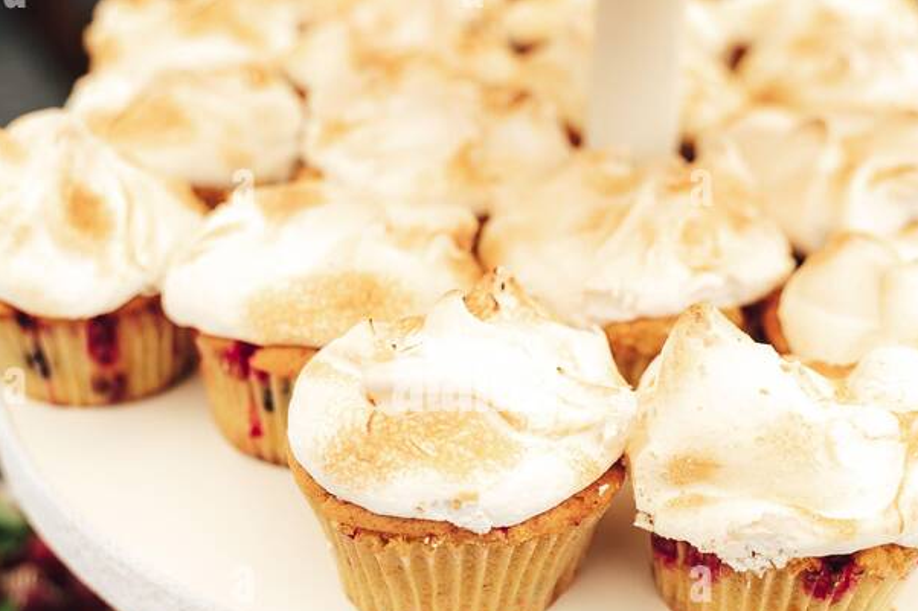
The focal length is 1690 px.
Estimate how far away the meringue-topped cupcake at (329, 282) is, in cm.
40.3
